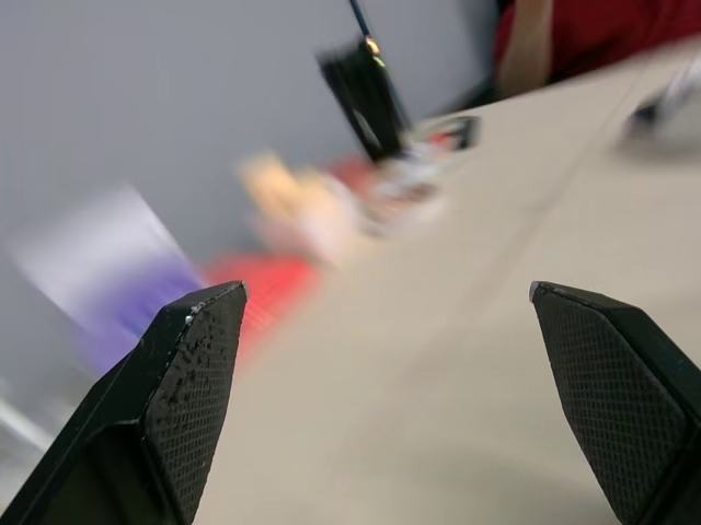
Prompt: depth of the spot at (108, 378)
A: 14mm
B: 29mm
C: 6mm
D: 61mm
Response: D: 61mm

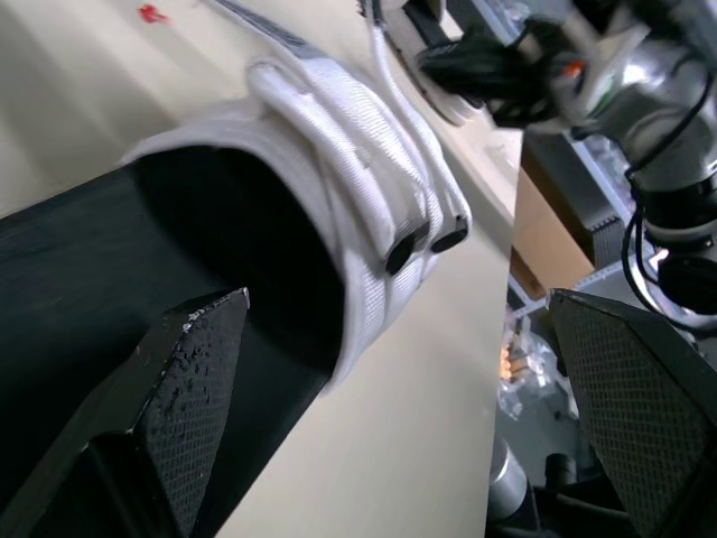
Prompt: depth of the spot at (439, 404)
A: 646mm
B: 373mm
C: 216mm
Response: C: 216mm

